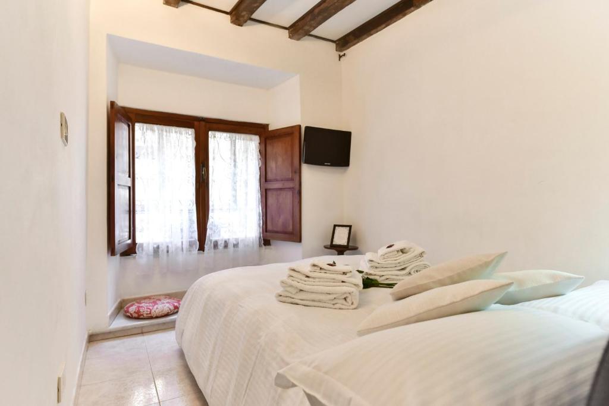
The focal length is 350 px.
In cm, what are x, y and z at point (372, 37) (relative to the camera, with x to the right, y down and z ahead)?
(75, -182, 383)

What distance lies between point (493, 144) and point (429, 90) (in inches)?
33.5

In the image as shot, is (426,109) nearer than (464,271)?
No

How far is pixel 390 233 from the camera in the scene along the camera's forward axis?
359 centimetres

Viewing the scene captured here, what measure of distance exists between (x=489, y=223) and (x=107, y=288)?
3211 mm

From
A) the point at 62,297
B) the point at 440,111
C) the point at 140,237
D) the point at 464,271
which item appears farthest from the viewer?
the point at 140,237

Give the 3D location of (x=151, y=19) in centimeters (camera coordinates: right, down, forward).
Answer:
(-142, -171, 324)

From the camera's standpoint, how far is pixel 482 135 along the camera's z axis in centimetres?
276

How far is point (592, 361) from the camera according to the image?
2.34ft

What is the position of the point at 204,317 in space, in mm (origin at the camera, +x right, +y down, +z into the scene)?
(-572, 651, 1989)

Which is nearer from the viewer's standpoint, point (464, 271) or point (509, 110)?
point (464, 271)

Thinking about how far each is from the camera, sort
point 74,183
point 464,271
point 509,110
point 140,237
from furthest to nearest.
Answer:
1. point 140,237
2. point 509,110
3. point 74,183
4. point 464,271

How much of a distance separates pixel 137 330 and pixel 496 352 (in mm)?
3131

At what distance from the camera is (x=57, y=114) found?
4.66 ft

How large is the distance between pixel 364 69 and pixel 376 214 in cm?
165

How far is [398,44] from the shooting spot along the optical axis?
352 cm

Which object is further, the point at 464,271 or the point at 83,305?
the point at 83,305

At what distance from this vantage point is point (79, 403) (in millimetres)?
1989

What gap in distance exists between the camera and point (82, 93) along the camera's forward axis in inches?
99.0

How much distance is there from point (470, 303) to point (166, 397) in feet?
6.08

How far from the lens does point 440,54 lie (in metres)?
3.11

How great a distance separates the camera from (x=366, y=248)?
3926 millimetres

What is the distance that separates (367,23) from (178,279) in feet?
11.6
